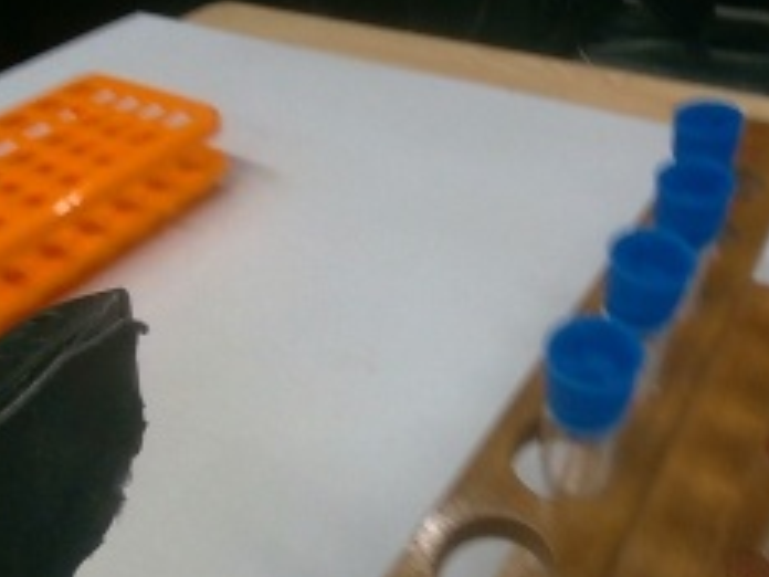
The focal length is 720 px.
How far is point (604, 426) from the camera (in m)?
0.12
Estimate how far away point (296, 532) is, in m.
0.24
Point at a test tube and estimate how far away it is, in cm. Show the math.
Pixel: (591, 346)
Opposite edges: (546, 404), (628, 408)
Span in pixels = √((628 - 546)² + (408 - 404)²) = 82 px
Actual span ≈ 1.4 cm
Distance from the camera = focal length × actual span / span in pixels = 720 × 1.4 / 82 = 12.3 cm
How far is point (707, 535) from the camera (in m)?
0.21
